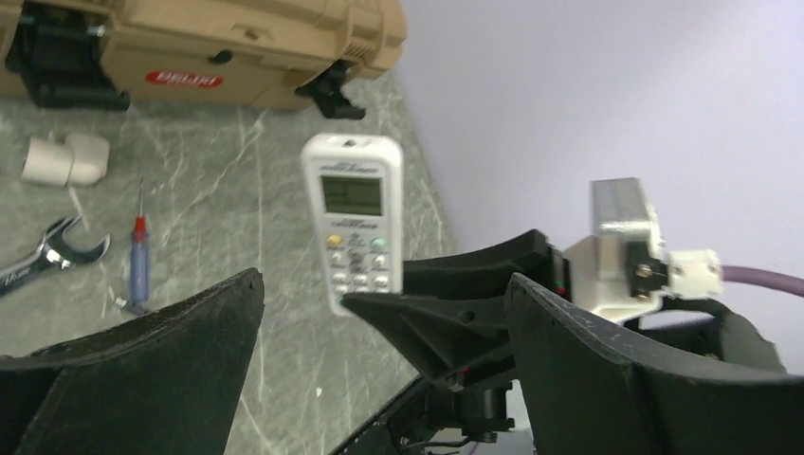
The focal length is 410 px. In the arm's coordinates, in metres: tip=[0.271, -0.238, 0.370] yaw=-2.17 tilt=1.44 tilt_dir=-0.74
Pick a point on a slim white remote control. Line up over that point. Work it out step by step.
Slim white remote control: at (350, 161)
Going straight down, the gripper lands at: (102, 374)
Offset right in the image ≈ -0.001 m
Offset up in the image ≈ 0.064 m
Image right, in the arm's axes = (cos(yaw), sin(yaw)) = (cos(-2.17), sin(-2.17)) = (-0.564, -0.826)
Image up, in the arm's axes = (-sin(yaw), cos(yaw)) = (0.826, -0.564)
Move = offset right × image right + offset up × image up = -0.001 × (-0.564, -0.826) + 0.064 × (0.826, -0.564) = (0.053, -0.035) m
New position = tip + move = (0.271, -0.238) + (0.053, -0.035) = (0.324, -0.273) m
Distance to move = √(0.053² + (-0.035)²) = 0.064 m
Lined up before the move (within 0.02 m)? 0.064 ≥ 0.02, so no
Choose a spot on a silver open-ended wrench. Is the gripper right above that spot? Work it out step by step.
Silver open-ended wrench: at (57, 256)
Going straight down, the gripper lands at: (102, 374)
Offset right in the image ≈ -0.065 m
Offset up in the image ≈ 0.090 m
Image right, in the arm's axes = (cos(yaw), sin(yaw)) = (cos(-2.17), sin(-2.17)) = (-0.564, -0.826)
Image up, in the arm's axes = (-sin(yaw), cos(yaw)) = (0.826, -0.564)
Move = offset right × image right + offset up × image up = -0.065 × (-0.564, -0.826) + 0.090 × (0.826, -0.564) = (0.111, 0.003) m
New position = tip + move = (0.271, -0.238) + (0.111, 0.003) = (0.382, -0.235) m
Distance to move = √(0.111² + 0.003²) = 0.111 m
Lined up (within 0.02 m)? 0.111 ≥ 0.02, so no
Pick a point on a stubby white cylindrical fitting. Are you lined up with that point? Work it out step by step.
Stubby white cylindrical fitting: at (48, 161)
Going straight down, the gripper lands at: (102, 374)
Offset right in the image ≈ -0.100 m
Offset up in the image ≈ 0.157 m
Image right, in the arm's axes = (cos(yaw), sin(yaw)) = (cos(-2.17), sin(-2.17)) = (-0.564, -0.826)
Image up, in the arm's axes = (-sin(yaw), cos(yaw)) = (0.826, -0.564)
Move = offset right × image right + offset up × image up = -0.100 × (-0.564, -0.826) + 0.157 × (0.826, -0.564) = (0.186, -0.006) m
New position = tip + move = (0.271, -0.238) + (0.186, -0.006) = (0.457, -0.244) m
Distance to move = √(0.186² + (-0.006)²) = 0.186 m
Lined up (within 0.02 m)? 0.186 ≥ 0.02, so no
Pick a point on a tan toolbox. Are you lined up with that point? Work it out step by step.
Tan toolbox: at (96, 52)
Going straight down, the gripper lands at: (102, 374)
Offset right in the image ≈ -0.104 m
Offset up in the image ≈ 0.205 m
Image right, in the arm's axes = (cos(yaw), sin(yaw)) = (cos(-2.17), sin(-2.17)) = (-0.564, -0.826)
Image up, in the arm's axes = (-sin(yaw), cos(yaw)) = (0.826, -0.564)
Move = offset right × image right + offset up × image up = -0.104 × (-0.564, -0.826) + 0.205 × (0.826, -0.564) = (0.228, -0.030) m
New position = tip + move = (0.271, -0.238) + (0.228, -0.030) = (0.499, -0.268) m
Distance to move = √(0.228² + (-0.030)²) = 0.230 m
Lined up (within 0.02 m)? 0.230 ≥ 0.02, so no
